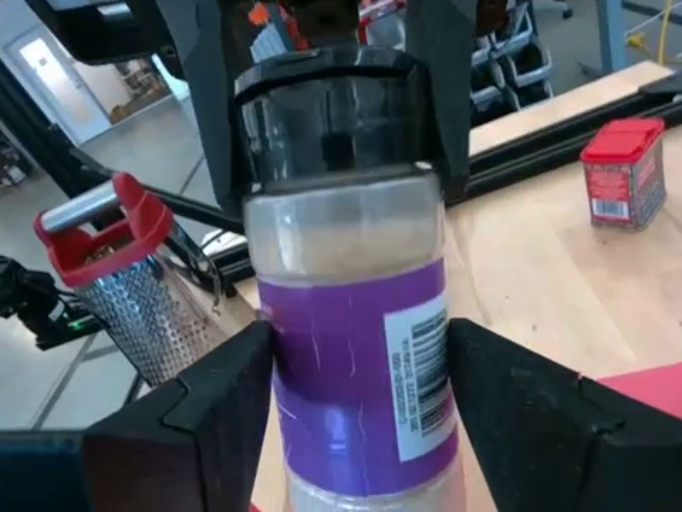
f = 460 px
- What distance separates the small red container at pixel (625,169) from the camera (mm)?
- I'd estimate 401 mm.
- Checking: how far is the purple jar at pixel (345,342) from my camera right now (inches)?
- 3.6 in from the camera.
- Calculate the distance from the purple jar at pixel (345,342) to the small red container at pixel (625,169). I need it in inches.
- Roughly 15.8 in in a straight line.
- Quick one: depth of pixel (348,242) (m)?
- It's roughly 0.089 m from the lens.
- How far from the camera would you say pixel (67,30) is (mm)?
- I'd say 148 mm.
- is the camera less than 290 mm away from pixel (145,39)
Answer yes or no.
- yes
